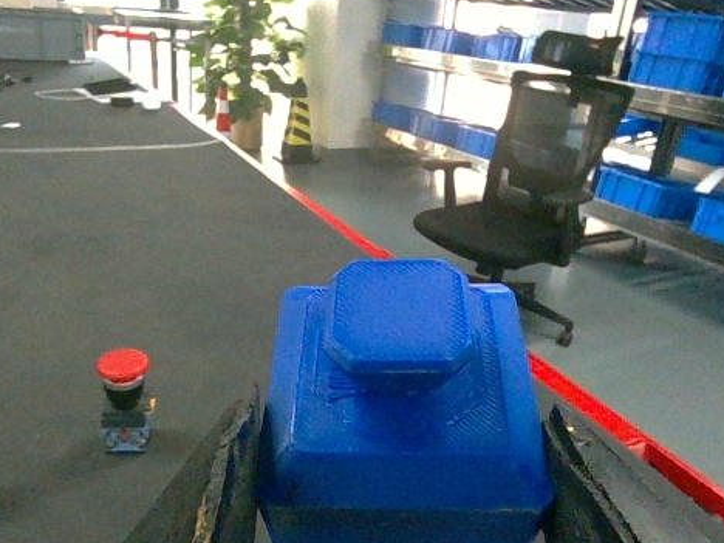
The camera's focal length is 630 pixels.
closer one? the bench at (27, 259) / the spot at pixel (13, 483)

The spot at pixel (13, 483)

Depth-wise, how much farther is the red-capped push button at (121, 395) than the spot at pixel (291, 488)? A rough figure will do.

38 cm

How far away from the viewer does the spot at pixel (96, 432) sit? A rough figure will do.

50 cm

In this image, which is closer: the spot at pixel (187, 189) or the spot at pixel (347, 458)?

The spot at pixel (347, 458)

